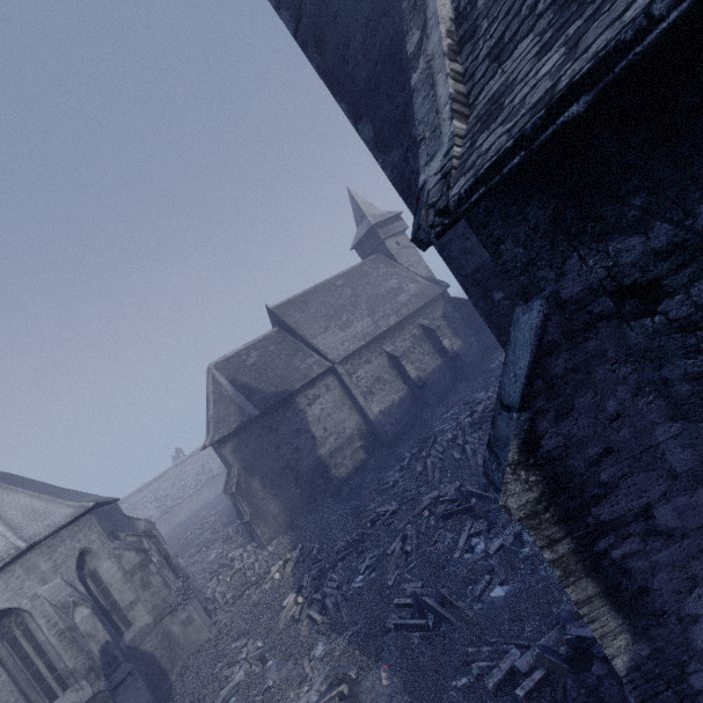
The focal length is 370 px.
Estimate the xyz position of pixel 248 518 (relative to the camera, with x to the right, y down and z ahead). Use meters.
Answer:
(-6.16, 9.96, 21.94)

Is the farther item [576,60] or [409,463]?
[409,463]

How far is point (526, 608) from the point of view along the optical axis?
306 inches

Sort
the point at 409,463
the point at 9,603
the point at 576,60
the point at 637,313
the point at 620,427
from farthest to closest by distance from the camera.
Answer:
the point at 409,463 → the point at 9,603 → the point at 620,427 → the point at 637,313 → the point at 576,60

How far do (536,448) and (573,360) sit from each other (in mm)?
760

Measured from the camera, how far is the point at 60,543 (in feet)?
44.2

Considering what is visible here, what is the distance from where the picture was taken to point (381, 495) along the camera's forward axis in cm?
1889

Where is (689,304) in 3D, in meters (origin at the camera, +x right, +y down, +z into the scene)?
(2.23, -0.31, 2.48)

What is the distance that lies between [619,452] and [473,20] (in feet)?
12.2

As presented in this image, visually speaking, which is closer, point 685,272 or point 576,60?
point 576,60

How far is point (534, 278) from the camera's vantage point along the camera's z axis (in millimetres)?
3135

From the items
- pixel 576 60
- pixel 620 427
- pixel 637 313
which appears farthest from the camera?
pixel 620 427

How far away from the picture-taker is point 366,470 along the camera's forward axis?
79.2 ft

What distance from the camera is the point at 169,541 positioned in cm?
5030

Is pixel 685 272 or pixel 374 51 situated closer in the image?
pixel 685 272

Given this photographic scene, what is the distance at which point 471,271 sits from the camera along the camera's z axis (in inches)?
250

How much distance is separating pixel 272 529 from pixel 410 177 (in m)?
22.1

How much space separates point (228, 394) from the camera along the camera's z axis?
23646 millimetres

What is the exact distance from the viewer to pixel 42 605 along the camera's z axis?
40.5ft

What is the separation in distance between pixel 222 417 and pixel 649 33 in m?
24.1

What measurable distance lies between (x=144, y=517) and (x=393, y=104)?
73.0 meters

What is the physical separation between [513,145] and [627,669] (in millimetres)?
4127

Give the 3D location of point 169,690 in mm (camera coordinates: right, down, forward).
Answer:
(-6775, 12640, 13594)
